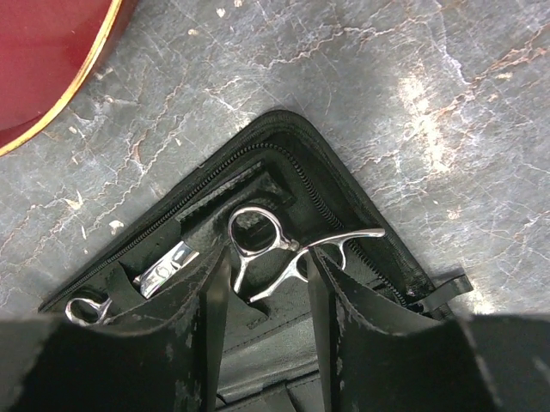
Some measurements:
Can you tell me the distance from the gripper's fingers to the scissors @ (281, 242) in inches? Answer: 0.3
